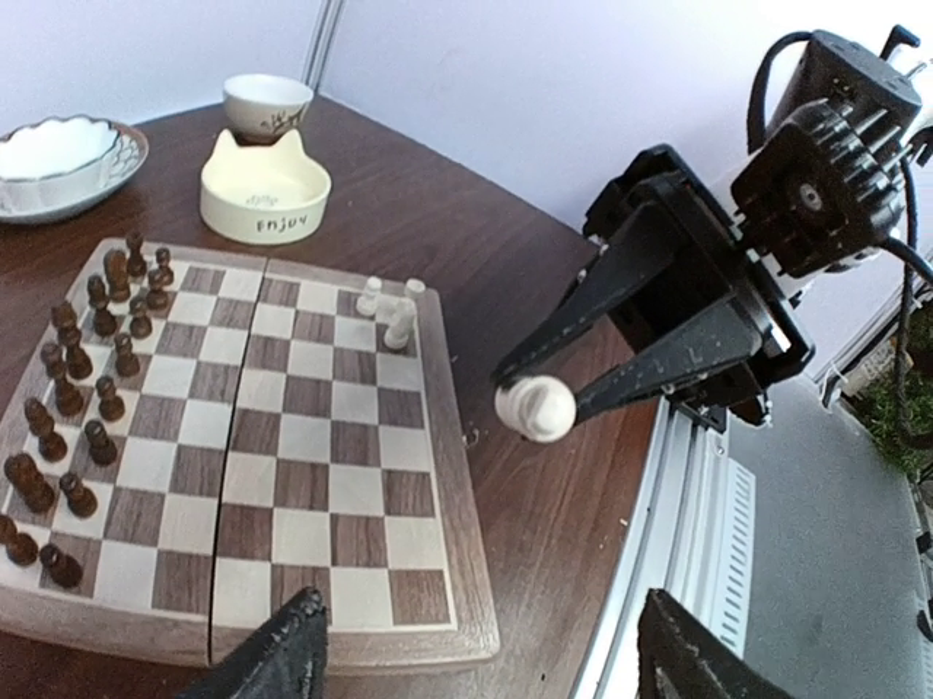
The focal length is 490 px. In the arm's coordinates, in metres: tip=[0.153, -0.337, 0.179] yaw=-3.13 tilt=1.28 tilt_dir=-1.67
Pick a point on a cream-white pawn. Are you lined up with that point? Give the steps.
Cream-white pawn: pixel (540, 407)
Spot straight below the gripper: below the image
Offset right in the image ~ 0.010 m
Offset up in the image ~ 0.052 m
Image right, in the arm's axes = (cos(yaw), sin(yaw)) = (cos(-3.13), sin(-3.13)) = (-1.000, -0.012)
Image up, in the arm's axes = (-sin(yaw), cos(yaw)) = (0.012, -1.000)
Move = offset right * image right + offset up * image up = 0.010 * (-1.000, -0.012) + 0.052 * (0.012, -1.000) = (-0.009, -0.052) m
Target = tip + move = (0.153, -0.337) + (-0.009, -0.052) = (0.144, -0.389) m
Length of the move = sqrt((-0.009)**2 + (-0.052)**2) = 0.053 m
Lined up (within 0.02 m)? 0.053 >= 0.02, so no
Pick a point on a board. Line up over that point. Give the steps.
Board: pixel (293, 457)
Spot straight below the gripper: below the image
Offset right in the image ~ -0.061 m
Offset up in the image ~ 0.120 m
Image right, in the arm's axes = (cos(yaw), sin(yaw)) = (cos(-3.13), sin(-3.13)) = (-1.000, -0.012)
Image up, in the arm's axes = (-sin(yaw), cos(yaw)) = (0.012, -1.000)
Move = offset right * image right + offset up * image up = -0.061 * (-1.000, -0.012) + 0.120 * (0.012, -1.000) = (0.062, -0.119) m
Target = tip + move = (0.153, -0.337) + (0.062, -0.119) = (0.215, -0.456) m
Length of the move = sqrt(0.062**2 + (-0.119)**2) = 0.134 m
Lined up before moving (within 0.02 m)? 0.134 >= 0.02, so no
